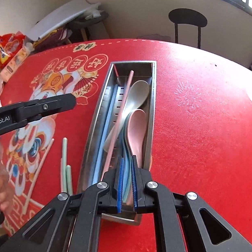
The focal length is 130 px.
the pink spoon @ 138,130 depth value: 19.5 centimeters.
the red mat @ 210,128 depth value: 19.6 centimeters.
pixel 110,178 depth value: 8.9 centimeters.
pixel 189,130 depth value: 20.2 centimeters.
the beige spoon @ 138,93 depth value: 23.0 centimeters.
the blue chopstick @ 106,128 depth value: 22.7 centimeters.
